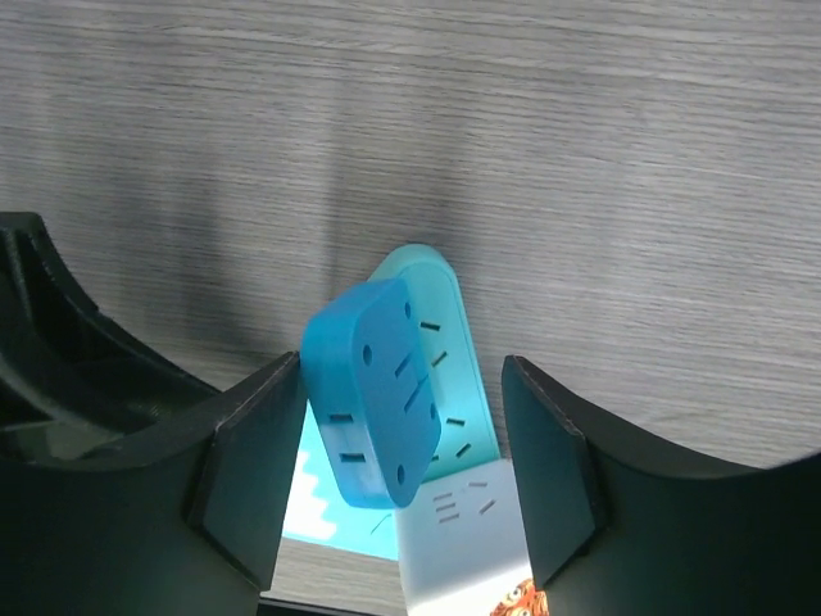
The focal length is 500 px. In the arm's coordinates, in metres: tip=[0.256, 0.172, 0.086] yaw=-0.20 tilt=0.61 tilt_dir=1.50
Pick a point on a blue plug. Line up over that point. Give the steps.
Blue plug: at (373, 399)
Where the gripper would land: (409, 344)
Offset right in the picture ≈ -0.008 m
Offset up in the picture ≈ -0.007 m
Picture right, in the arm's axes = (cos(yaw), sin(yaw)) = (cos(-0.20), sin(-0.20)) = (0.980, -0.199)
Picture up, in the arm's axes = (-sin(yaw), cos(yaw)) = (0.199, 0.980)
Move = offset right * picture right + offset up * picture up = -0.008 * (0.980, -0.199) + (-0.007) * (0.199, 0.980) = (-0.009, -0.005) m
Goal = tip + move = (0.256, 0.172) + (-0.009, -0.005) = (0.247, 0.167) m
Length of the move = sqrt((-0.009)^2 + (-0.005)^2) = 0.010 m
Lined up already (within 0.02 m)? 0.010 < 0.02, so yes
